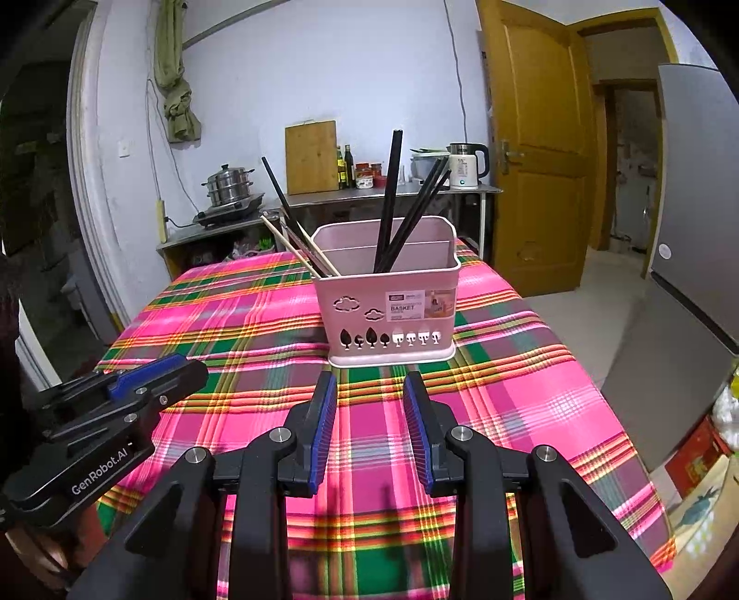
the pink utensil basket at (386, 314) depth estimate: 288 mm.
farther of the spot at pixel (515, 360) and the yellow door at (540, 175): The yellow door at (540, 175).
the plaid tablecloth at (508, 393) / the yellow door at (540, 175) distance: 1603 mm.
